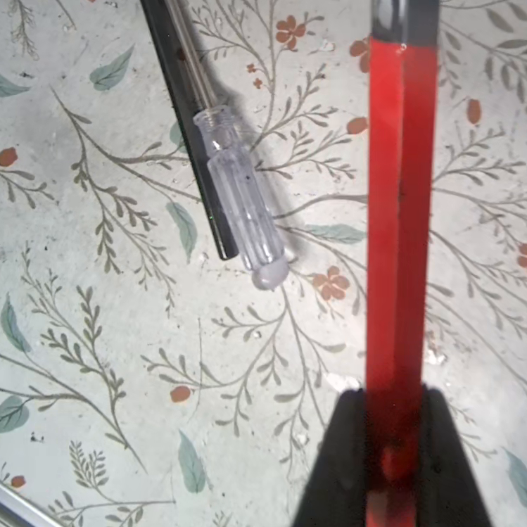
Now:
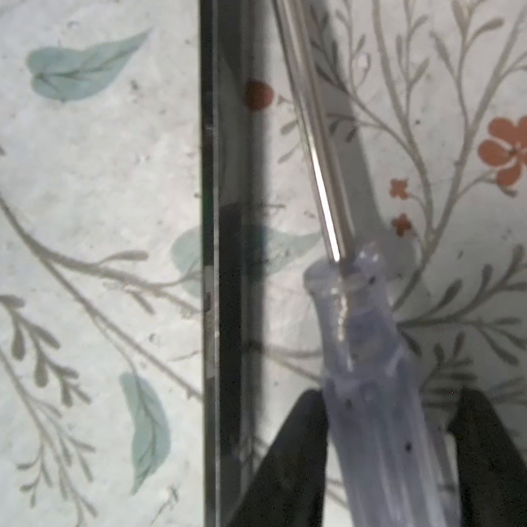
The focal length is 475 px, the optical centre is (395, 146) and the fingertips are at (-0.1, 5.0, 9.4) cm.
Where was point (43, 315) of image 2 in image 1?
[126, 190]
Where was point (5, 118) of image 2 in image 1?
[87, 106]
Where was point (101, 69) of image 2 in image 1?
[119, 69]
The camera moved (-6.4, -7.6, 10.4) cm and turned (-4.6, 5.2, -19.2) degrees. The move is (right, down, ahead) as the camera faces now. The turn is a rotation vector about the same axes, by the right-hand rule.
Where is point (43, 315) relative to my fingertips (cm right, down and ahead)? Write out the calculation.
In image 1: (126, 190)
Lens distortion: small
Corrected for the turn = (126, 190) rotated by (4.6, -5.2, 19.2) degrees = (72, 50)
Shift in y = 50 − 315 = -265 px
Pixels from centre = 50 − 146 = -96 px
Depth = (focal length × move down − pixels from centre × move ahead) / shift = (475 × (-7.6) − (-96) × 10.4) / (-265) = (-3610 − (-998.4)) / (-265) = -2611.6 / (-265) = 9.9 cm
Right of the camera ≈ -7.3 cm
Down from the camera ≈ 3.3 cm
From the fingertips = (right, down, depth) − fingertips = (-7.3, 3.3, 9.9) − (-0.1, 5.0, 9.4) = (-7.2, -1.7, 0.5) cm
Between the fingers? no
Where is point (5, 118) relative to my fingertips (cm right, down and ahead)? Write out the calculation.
In image 1: (87, 106)
Lens distortion: small
Corrected for the turn = (87, 106) rotated by (4.6, -5.2, 19.2) degrees = (56, -52)
Shift in y = -52 − 118 = -170 px
Pixels from centre = -52 − 146 = -198 px
Depth = (focal length × move down − pixels from centre × move ahead) / shift = (475 × (-7.6) − (-198) × 10.4) / (-170) = (-3610 − (-2059.2)) / (-170) = -1550.8 / (-170) = 9.1 cm
Right of the camera = (x − centre x) × depth / focal length = (5 − 395) × 9.1 / 475 = -7.5 cm
Down from the camera = (y − centre y) × depth / focal length = (118 − 146) × 9.1 / 475 = -0.5 cm
From the fingertips = (right, down, depth) − fingertips = (-7.5, -0.5, 9.1) − (-0.1, 5.0, 9.4) = (-7.4, -5.5, -0.3) cm
Between the fingers? no
